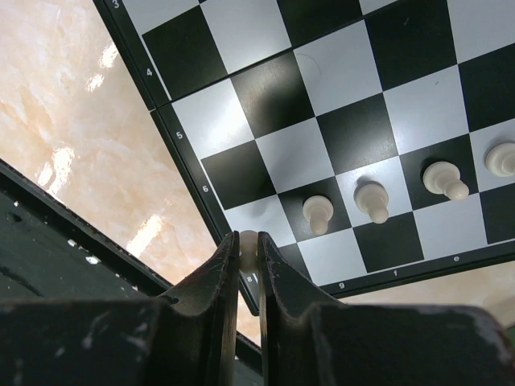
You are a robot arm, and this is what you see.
How long is a straight line from the fingertips to the board at (x=298, y=100)?
69 mm.

